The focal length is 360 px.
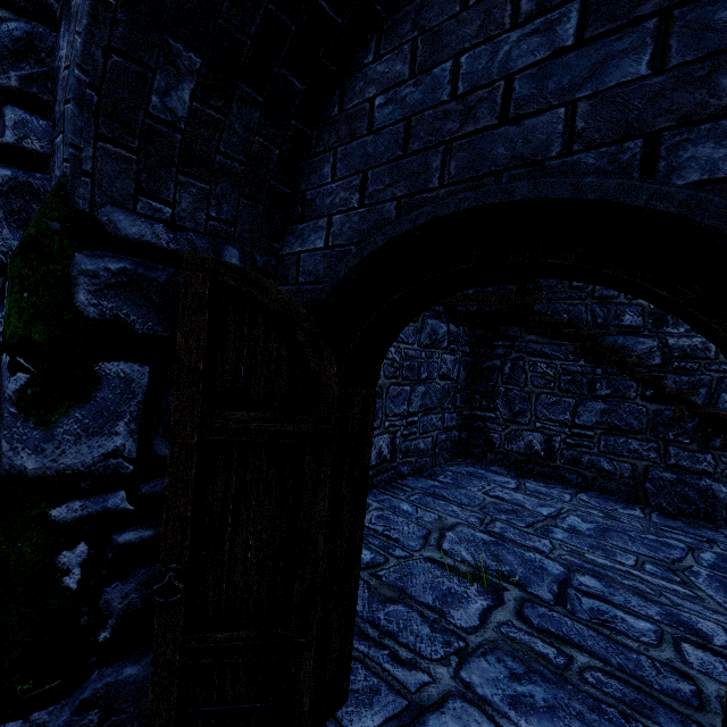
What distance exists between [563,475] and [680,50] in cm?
778

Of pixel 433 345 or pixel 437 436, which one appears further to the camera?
pixel 437 436

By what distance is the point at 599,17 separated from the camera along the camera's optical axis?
4.08 ft

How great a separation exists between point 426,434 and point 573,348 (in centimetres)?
311

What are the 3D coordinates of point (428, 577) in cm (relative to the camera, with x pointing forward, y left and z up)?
(380, -68, -224)

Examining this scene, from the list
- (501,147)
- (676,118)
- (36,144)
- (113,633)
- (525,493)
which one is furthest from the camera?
(525,493)

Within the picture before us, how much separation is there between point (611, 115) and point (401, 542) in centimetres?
446

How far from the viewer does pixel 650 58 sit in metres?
1.15

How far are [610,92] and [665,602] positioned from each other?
4.80 metres

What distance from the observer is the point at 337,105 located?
6.72ft

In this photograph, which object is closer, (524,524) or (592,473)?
(524,524)

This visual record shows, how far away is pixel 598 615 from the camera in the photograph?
11.3 ft

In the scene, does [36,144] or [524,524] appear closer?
[36,144]

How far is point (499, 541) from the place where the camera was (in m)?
4.73

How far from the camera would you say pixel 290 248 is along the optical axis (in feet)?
7.46

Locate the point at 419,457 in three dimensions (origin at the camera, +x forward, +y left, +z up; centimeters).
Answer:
(721, -111, -186)

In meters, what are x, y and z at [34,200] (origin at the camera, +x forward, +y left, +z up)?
(2.12, 1.92, 0.95)

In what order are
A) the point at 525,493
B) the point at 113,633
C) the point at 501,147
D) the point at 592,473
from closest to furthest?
the point at 501,147 → the point at 113,633 → the point at 525,493 → the point at 592,473

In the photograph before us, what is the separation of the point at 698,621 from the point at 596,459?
153 inches

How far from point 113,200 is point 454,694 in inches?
141

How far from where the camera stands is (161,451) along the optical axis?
190 centimetres

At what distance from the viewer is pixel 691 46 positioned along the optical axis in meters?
1.09

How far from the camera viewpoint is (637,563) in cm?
448
